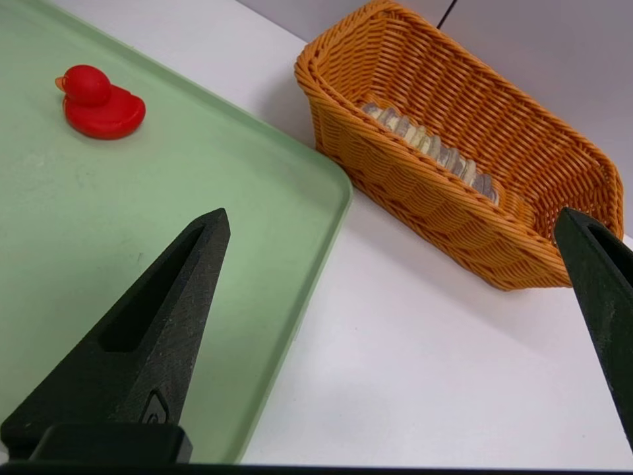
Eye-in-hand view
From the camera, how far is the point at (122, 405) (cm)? 7 cm.
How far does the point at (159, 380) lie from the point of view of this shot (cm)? 8 cm.
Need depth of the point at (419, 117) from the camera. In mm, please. 448 mm.
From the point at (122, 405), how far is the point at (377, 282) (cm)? 28 cm.
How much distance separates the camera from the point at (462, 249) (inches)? 14 in.
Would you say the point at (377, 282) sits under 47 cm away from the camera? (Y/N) Y.
